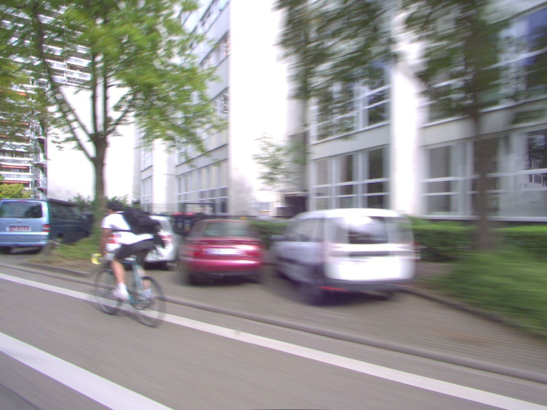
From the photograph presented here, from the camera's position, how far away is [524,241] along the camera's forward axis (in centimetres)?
900

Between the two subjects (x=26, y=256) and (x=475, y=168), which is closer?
(x=475, y=168)

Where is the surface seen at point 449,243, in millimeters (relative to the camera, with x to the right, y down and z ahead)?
(5412, 1124, 10052)

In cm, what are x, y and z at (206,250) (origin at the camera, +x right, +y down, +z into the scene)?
(-133, 88, 674)

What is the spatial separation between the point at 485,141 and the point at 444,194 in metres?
7.52

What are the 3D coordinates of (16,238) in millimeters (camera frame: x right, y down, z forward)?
(-8704, 1103, 11796)

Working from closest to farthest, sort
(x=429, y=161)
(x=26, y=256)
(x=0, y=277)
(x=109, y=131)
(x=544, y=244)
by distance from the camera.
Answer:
(x=0, y=277)
(x=544, y=244)
(x=26, y=256)
(x=109, y=131)
(x=429, y=161)

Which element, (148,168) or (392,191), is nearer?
(392,191)

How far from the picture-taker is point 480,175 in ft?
20.5

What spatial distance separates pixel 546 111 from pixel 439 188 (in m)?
9.77

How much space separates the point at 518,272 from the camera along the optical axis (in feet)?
17.8

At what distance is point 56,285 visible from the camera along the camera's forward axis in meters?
7.30

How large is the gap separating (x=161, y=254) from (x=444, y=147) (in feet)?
40.7

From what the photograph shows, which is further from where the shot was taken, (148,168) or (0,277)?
(148,168)

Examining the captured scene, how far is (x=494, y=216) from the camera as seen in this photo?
6.13 m

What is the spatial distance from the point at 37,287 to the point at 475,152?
30.0 feet

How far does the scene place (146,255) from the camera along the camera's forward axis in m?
4.49

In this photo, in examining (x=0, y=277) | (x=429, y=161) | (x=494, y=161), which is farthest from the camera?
(x=429, y=161)

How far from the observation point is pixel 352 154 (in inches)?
608

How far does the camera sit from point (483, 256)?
6.04m

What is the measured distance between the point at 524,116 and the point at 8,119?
24.1 m

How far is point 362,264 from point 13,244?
12043 millimetres

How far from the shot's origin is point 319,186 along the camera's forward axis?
1761 centimetres
